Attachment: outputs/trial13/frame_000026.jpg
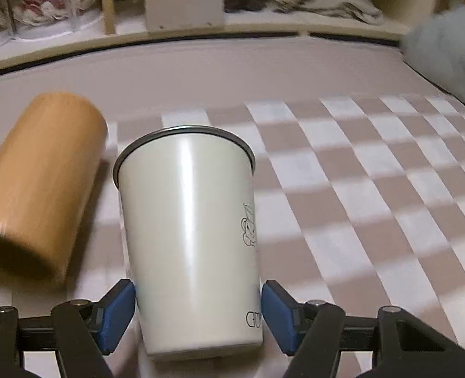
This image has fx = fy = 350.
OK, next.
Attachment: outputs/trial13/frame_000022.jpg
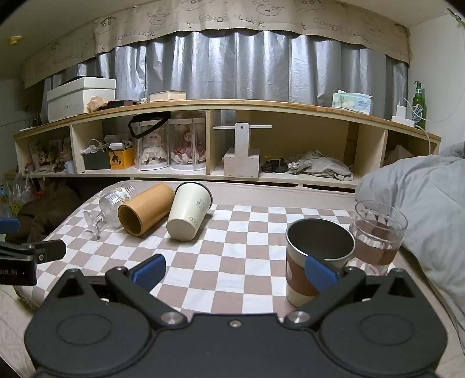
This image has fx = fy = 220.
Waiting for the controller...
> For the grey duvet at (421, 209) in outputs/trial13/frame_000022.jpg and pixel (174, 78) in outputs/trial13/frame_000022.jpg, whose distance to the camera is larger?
pixel (174, 78) in outputs/trial13/frame_000022.jpg
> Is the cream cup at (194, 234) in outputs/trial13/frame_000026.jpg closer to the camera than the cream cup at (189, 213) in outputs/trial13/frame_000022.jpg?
yes
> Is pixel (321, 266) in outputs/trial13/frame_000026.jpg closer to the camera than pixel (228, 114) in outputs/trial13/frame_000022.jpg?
yes
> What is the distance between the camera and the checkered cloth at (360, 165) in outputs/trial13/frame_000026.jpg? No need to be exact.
approximately 282 mm
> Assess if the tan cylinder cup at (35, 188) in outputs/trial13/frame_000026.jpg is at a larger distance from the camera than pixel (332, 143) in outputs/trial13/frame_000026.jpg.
no
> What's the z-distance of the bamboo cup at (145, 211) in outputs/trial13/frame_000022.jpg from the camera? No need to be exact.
approximately 383 mm
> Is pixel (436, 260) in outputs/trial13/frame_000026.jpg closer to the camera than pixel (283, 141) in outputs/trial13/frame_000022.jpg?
yes
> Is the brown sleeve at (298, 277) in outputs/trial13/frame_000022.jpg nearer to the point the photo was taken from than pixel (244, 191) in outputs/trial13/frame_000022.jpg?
yes
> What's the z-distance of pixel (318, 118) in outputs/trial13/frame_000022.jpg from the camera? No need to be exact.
approximately 919 mm
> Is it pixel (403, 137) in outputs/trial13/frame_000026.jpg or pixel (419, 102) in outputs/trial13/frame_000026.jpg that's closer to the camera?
pixel (403, 137) in outputs/trial13/frame_000026.jpg
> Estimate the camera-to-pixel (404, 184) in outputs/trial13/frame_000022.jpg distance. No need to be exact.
approximately 503 mm
